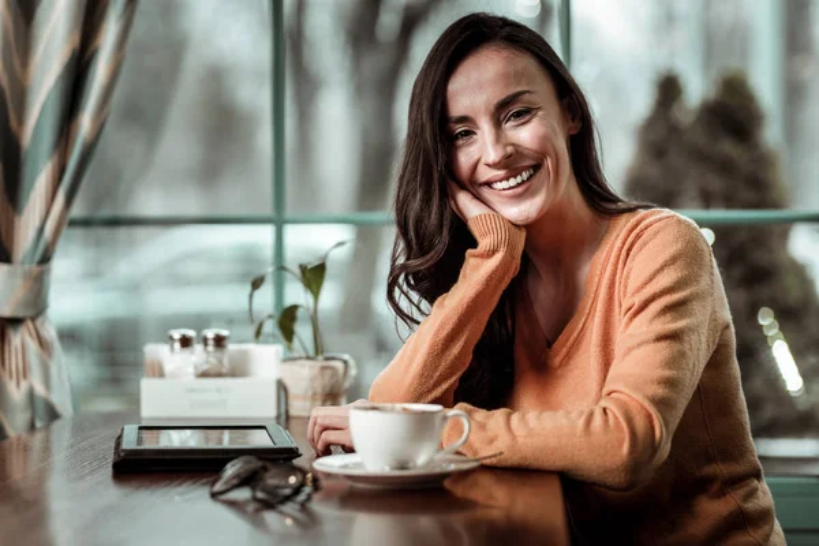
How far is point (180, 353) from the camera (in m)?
2.529
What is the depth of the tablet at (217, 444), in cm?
195.0
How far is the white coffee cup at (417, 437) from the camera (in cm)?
177.7
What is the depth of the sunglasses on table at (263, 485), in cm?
173.9
